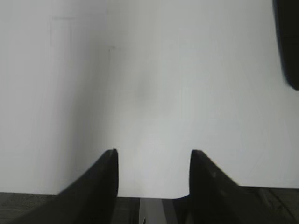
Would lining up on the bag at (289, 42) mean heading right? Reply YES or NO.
YES
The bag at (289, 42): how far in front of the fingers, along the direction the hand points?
The fingertips would draw level with the bag at (289, 42) after a forward move of 0.21 m.
